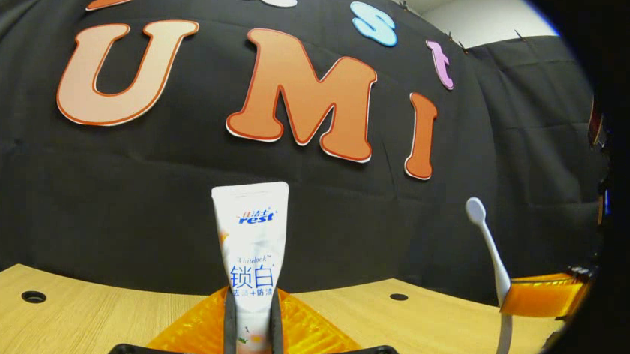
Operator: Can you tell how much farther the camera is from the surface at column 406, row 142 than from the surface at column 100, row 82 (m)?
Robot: around 0.440 m
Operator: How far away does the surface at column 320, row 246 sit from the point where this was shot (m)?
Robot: around 0.600 m
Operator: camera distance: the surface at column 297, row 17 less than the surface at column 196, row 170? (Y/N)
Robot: N
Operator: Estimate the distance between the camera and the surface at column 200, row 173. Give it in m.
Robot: around 0.434 m
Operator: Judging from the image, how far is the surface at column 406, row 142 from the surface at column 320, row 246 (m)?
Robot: around 0.458 m
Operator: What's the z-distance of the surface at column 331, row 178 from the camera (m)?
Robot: around 0.589 m
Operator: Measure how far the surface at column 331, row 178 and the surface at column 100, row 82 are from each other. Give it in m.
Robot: around 0.585 m
